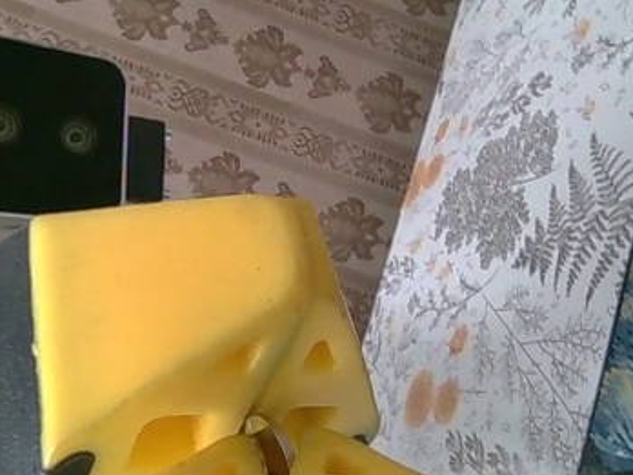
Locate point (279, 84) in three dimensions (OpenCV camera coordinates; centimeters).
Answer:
(-3.9, -15.8, 72.8)

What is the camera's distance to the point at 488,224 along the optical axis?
1.568 feet

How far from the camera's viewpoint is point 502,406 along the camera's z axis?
0.393 metres

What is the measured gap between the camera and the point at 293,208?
0.089m

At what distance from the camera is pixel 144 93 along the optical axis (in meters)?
0.693

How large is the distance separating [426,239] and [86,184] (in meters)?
0.434

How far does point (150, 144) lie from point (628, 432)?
0.475 feet

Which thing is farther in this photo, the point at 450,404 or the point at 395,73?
the point at 395,73

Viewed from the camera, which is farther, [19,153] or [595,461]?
[595,461]

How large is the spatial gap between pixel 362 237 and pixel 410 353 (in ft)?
0.738

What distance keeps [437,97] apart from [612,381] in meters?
0.487

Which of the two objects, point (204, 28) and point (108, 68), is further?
point (204, 28)

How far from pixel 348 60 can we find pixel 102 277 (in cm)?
68.9

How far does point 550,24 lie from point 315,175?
0.994 feet

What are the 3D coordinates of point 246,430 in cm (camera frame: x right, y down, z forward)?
(-0.9, 2.5, 9.3)

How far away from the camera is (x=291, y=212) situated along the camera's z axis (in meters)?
0.089

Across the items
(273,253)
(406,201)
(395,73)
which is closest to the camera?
(273,253)

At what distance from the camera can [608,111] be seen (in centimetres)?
38.6

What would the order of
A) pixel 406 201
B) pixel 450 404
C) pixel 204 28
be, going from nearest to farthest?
1. pixel 450 404
2. pixel 406 201
3. pixel 204 28

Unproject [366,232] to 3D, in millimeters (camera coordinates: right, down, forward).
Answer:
(50, -7, 739)

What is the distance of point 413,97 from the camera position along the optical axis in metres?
0.763

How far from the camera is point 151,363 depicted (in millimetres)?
82

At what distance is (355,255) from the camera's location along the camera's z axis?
0.735 metres
